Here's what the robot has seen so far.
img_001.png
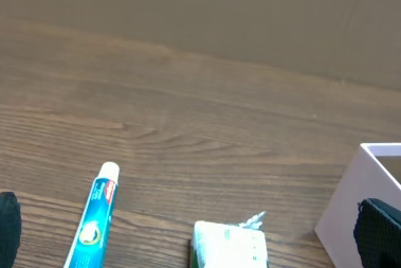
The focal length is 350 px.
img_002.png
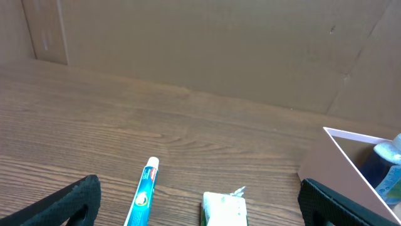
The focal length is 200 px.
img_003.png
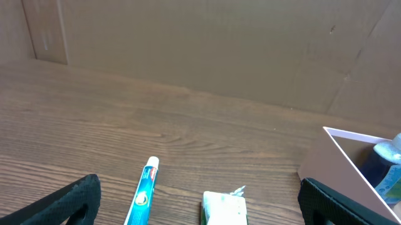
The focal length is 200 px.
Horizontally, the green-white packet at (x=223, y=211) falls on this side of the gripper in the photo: right
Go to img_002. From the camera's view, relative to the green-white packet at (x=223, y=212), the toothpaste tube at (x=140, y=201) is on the left.
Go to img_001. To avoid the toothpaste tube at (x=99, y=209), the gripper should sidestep right.
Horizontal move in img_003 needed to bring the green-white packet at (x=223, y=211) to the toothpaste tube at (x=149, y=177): left.
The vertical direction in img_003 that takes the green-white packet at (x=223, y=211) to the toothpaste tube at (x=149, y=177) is up.
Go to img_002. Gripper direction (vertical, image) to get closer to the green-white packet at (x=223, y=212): down.
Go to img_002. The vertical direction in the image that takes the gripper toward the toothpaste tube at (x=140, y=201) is down.
